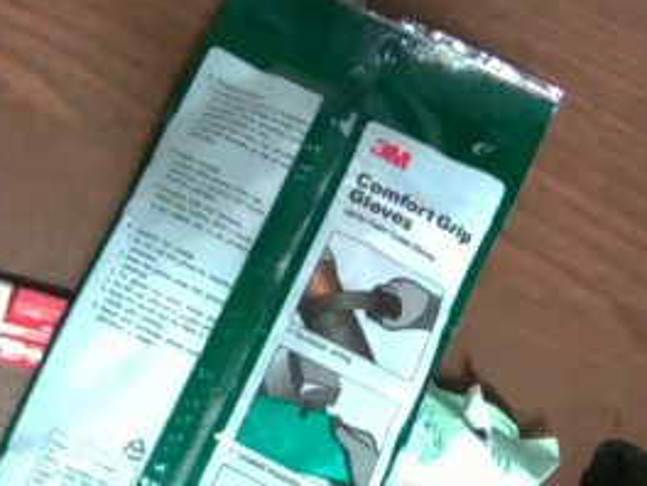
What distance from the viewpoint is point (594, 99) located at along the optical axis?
369 mm

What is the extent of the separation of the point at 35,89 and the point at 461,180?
172 mm

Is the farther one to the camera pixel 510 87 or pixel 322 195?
pixel 510 87

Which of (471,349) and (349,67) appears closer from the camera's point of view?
(349,67)

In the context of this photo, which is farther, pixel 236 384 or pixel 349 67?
pixel 349 67

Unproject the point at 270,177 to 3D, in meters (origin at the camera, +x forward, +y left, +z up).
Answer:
(0.305, 0.021, 0.025)

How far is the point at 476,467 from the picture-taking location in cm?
30.9

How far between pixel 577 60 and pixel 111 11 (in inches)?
8.10

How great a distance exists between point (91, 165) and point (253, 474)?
134 millimetres

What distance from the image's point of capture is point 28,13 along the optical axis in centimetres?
30.6

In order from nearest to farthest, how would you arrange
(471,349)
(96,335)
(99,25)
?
(96,335) → (99,25) → (471,349)

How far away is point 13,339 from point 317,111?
146 mm

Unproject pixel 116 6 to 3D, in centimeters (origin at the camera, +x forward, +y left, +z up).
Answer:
(31.6, 8.6, 9.8)

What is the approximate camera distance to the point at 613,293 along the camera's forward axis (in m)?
0.364

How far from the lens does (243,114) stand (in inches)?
12.10

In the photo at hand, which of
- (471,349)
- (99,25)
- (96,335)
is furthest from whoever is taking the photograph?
(471,349)

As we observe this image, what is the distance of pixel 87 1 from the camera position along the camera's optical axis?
313 mm

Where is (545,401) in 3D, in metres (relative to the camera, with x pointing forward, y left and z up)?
(0.352, -0.091, -0.066)

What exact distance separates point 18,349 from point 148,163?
8.7cm

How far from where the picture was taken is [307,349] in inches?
11.69

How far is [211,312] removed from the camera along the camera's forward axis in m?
0.295

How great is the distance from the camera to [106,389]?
286mm

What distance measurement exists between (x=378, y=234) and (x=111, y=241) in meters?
0.101
